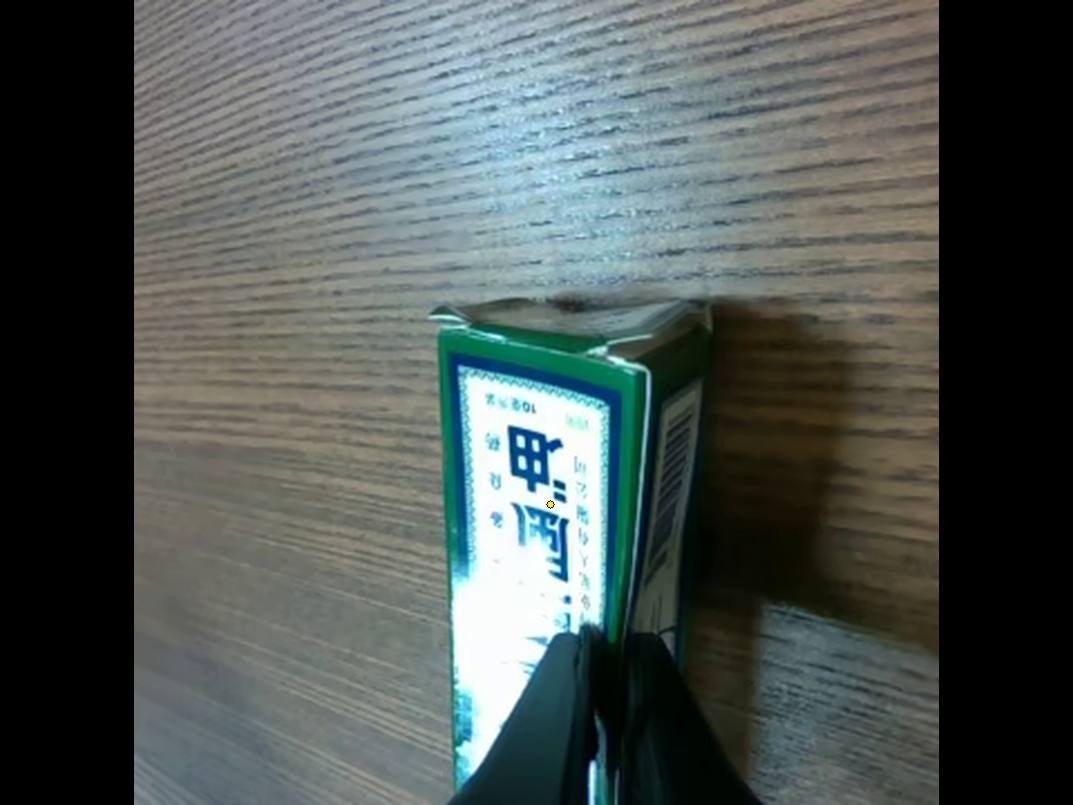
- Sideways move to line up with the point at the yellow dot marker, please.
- About 0.7 cm left, I think.
